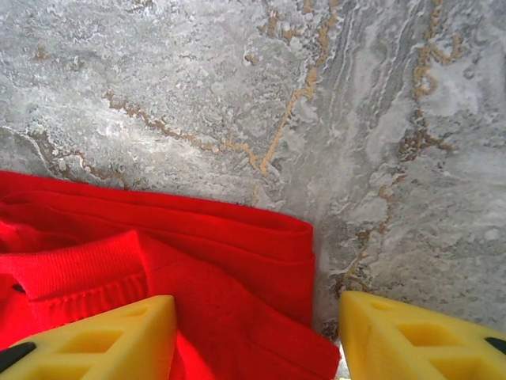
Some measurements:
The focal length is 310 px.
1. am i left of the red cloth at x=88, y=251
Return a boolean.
False
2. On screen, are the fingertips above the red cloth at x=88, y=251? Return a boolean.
False.
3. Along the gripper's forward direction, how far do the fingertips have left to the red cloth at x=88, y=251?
0.5 in or so.
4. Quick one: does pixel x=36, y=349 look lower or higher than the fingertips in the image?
In the image, pixel x=36, y=349 appears lower than the fingertips.
